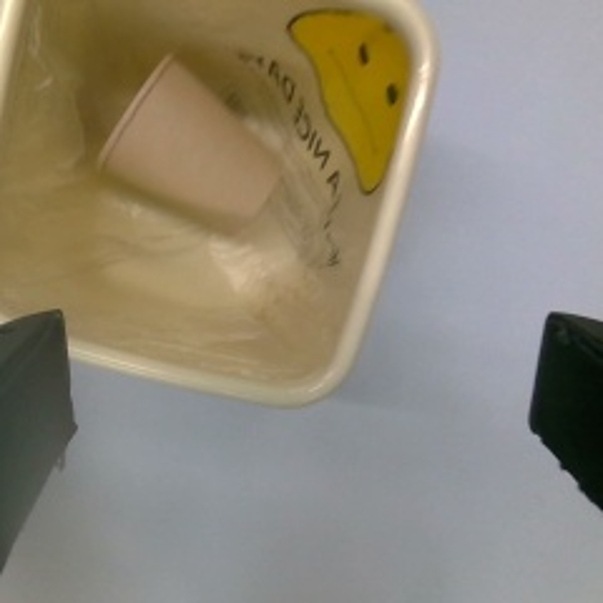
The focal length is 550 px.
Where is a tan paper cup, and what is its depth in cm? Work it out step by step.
Location: (182, 149)
Endpoints: (165, 202), (227, 108)
Size in pixels = √((227 - 165)² + (202 - 108)²) = 113 px
True size ≈ 6.3 cm
Distance = focal length × true size / size in pixels = 550 × 6.3 / 113 = 30.7 cm
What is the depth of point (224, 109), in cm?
30.5
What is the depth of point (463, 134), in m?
0.336
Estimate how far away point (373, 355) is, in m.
0.350
